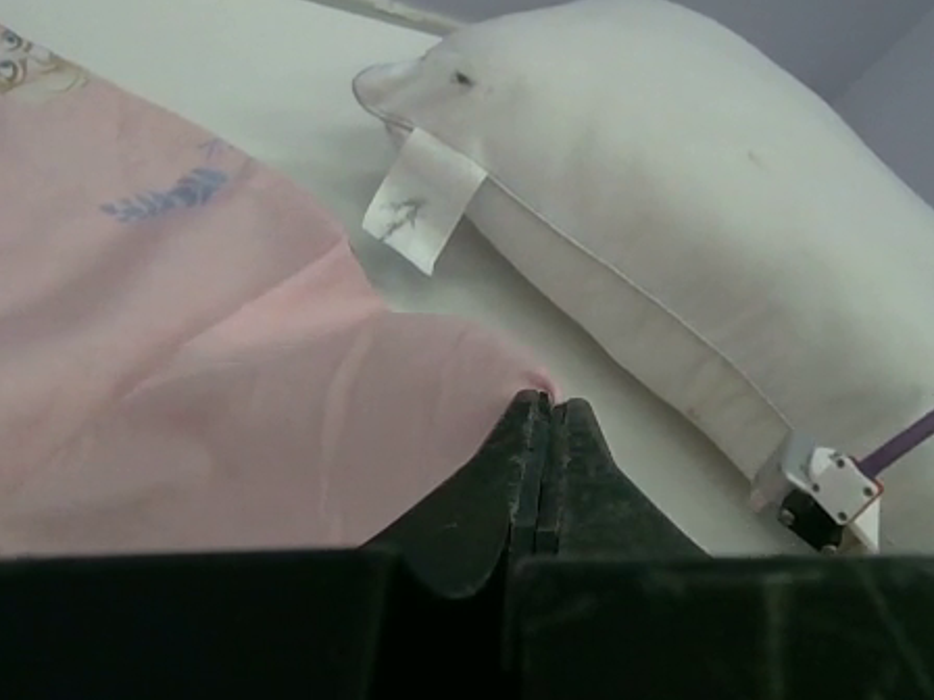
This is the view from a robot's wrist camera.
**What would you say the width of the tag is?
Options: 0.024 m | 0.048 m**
0.048 m

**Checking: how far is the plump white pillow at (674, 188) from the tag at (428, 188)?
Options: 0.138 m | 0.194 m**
0.138 m

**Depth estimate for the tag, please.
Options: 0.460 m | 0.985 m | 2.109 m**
0.460 m

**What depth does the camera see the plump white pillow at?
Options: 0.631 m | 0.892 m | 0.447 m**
0.447 m

